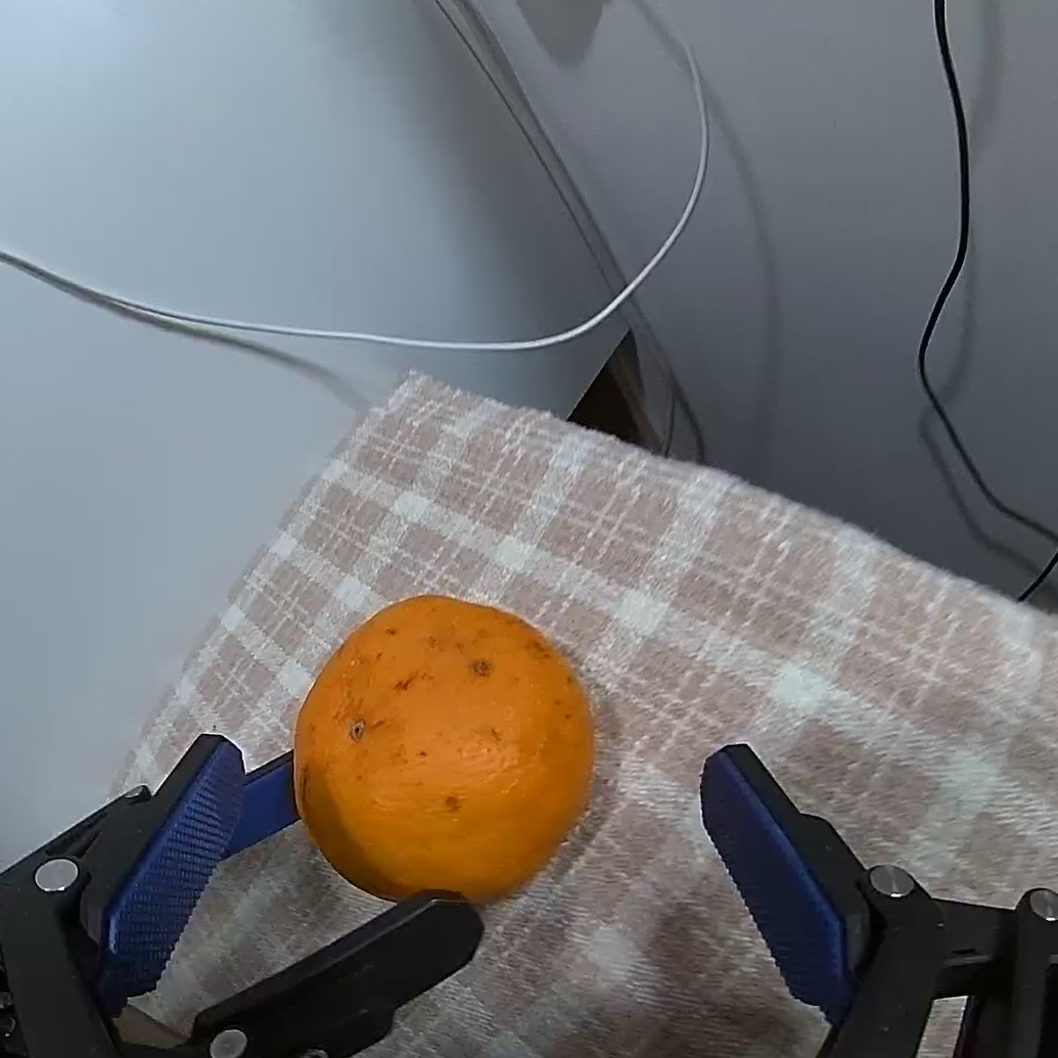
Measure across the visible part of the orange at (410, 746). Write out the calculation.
Real size ≈ 6.1 cm
Endpoints: (293, 741), (594, 755)
Size in pixels = sqrt((594 - 293)^2 + (755 - 741)^2) = 301 px
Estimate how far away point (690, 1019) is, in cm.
9.8
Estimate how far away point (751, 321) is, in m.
0.319
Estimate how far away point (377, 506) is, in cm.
22.4
